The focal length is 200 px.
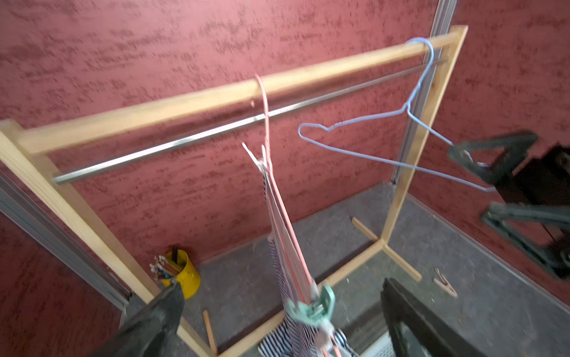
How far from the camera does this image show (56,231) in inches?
19.05

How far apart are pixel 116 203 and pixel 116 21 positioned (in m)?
0.39

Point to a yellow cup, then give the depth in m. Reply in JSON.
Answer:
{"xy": [182, 273], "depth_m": 0.581}

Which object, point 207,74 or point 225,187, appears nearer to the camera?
point 207,74

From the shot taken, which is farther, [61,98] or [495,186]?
[61,98]

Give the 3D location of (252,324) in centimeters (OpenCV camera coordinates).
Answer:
(-8.6, 38.9, 56.4)

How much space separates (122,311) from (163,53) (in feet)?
2.40

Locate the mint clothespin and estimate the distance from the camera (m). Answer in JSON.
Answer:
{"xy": [313, 308], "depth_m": 0.179}

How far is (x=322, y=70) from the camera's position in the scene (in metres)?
0.25

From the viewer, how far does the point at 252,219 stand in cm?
74.5

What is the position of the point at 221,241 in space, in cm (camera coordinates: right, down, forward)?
(-22.6, 21.9, 73.6)

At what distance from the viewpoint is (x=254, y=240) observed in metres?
0.78

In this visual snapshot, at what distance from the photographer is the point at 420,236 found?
2.391ft

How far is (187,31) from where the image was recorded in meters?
0.40

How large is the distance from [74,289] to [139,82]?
0.52m

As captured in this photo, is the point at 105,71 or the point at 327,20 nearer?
the point at 105,71

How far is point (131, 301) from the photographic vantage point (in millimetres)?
644

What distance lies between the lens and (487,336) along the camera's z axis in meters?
0.50

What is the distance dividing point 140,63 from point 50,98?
0.17 metres
